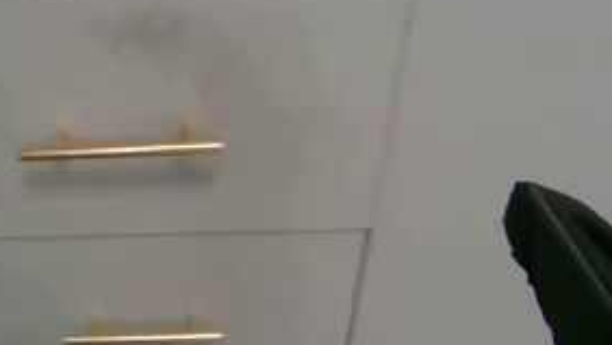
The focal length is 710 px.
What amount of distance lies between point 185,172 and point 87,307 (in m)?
0.197

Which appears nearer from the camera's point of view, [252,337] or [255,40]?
[255,40]

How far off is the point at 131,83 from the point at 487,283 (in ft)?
1.302

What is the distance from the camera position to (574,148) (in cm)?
60.4

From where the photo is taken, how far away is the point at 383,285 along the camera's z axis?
69.0 centimetres

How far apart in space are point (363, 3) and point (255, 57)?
0.266 feet

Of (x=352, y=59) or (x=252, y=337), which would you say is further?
(x=252, y=337)

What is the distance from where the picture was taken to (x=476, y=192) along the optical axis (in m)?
0.623

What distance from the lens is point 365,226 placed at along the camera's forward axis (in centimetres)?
63.5

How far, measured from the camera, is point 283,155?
1.867ft

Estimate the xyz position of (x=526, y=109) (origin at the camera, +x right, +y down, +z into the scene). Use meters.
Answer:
(0.162, -0.046, 0.571)

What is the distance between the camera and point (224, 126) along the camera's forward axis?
54.3 centimetres

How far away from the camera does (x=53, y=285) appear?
0.635m

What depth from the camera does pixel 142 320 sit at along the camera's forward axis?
2.242ft

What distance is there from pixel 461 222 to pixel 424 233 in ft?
0.106

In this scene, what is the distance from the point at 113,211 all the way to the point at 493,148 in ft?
1.026

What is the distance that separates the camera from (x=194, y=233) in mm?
615

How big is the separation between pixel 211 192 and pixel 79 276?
161 mm

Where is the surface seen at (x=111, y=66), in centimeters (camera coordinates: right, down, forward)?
(-13.8, -7.6, 49.5)

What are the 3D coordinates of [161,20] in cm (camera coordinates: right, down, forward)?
(-9.9, -10.3, 47.8)
